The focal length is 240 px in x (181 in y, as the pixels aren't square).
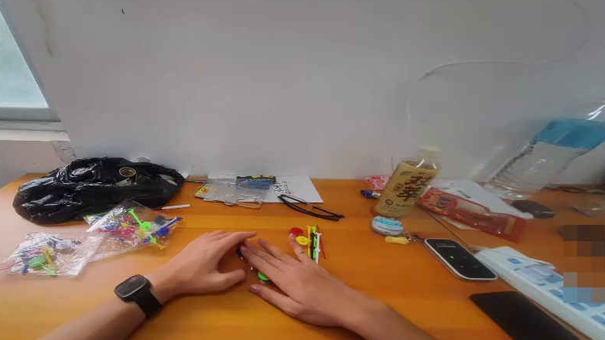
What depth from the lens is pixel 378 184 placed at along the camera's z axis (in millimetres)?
719

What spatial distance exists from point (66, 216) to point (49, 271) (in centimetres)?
15.0

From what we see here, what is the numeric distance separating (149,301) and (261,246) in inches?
7.63

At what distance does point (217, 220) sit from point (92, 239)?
0.232 meters

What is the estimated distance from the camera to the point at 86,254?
309 mm

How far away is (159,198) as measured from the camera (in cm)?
45.6

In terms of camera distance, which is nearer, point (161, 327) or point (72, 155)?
point (161, 327)

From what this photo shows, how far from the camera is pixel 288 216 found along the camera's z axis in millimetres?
527

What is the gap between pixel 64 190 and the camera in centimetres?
37.5

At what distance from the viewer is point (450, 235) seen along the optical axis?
57.1cm

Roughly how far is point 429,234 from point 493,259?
9.1 centimetres

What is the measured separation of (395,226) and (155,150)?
22.75 inches

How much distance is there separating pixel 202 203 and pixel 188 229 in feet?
0.313

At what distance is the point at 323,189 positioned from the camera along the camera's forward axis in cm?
66.1

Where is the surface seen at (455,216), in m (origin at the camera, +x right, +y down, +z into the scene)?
(0.310, 0.137, 0.641)

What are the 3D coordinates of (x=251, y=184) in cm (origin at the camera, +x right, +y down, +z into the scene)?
(-12.4, 4.7, 60.1)

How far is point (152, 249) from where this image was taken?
0.358 metres

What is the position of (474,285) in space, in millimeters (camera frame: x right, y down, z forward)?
(248, 236, 458)

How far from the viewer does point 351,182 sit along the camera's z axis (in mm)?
710
